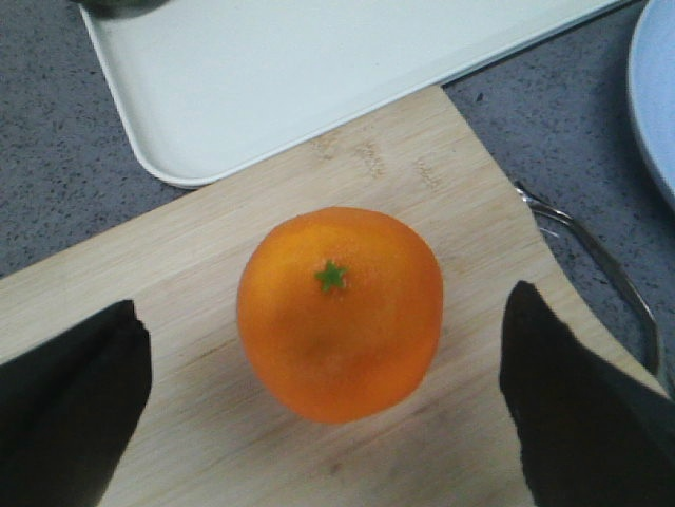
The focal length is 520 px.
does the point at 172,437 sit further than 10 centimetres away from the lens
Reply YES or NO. YES
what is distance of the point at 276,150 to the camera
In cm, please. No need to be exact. Depth: 25 centimetres.
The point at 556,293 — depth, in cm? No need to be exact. Somewhere near 21 centimetres.
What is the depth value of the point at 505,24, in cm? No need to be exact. It's roughly 29 centimetres from the lens.
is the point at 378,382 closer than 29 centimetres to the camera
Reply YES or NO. YES
